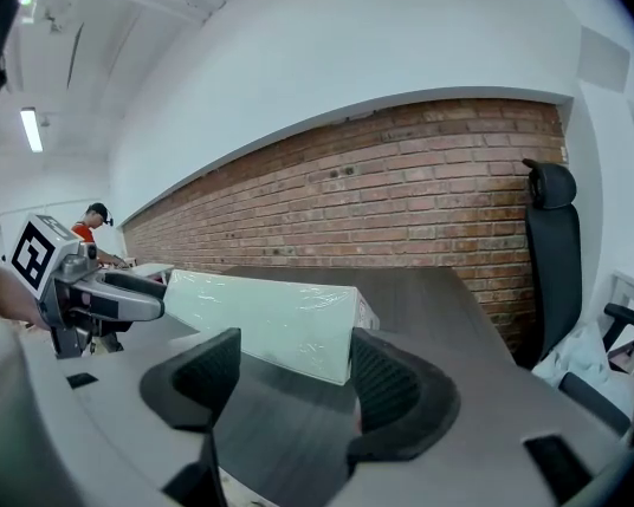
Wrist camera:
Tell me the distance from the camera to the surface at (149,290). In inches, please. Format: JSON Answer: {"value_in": 7.1}
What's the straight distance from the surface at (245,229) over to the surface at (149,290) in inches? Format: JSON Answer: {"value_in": 36.2}
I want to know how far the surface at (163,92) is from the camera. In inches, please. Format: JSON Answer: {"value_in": 34.7}
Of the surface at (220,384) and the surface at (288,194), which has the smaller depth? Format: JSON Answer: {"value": "surface at (220,384)"}
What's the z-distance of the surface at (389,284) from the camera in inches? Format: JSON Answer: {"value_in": 25.4}
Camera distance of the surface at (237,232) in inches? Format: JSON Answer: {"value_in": 42.7}
